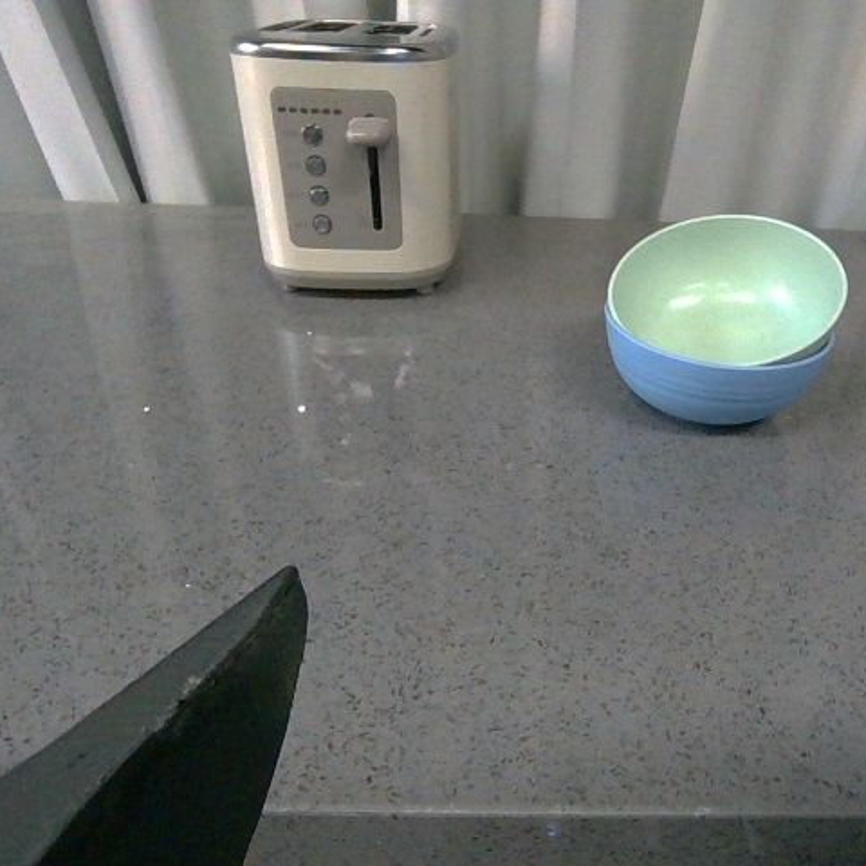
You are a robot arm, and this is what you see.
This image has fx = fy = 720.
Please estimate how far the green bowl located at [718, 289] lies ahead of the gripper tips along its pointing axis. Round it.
37 centimetres
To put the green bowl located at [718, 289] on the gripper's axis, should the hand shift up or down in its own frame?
Down
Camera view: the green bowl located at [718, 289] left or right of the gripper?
Right
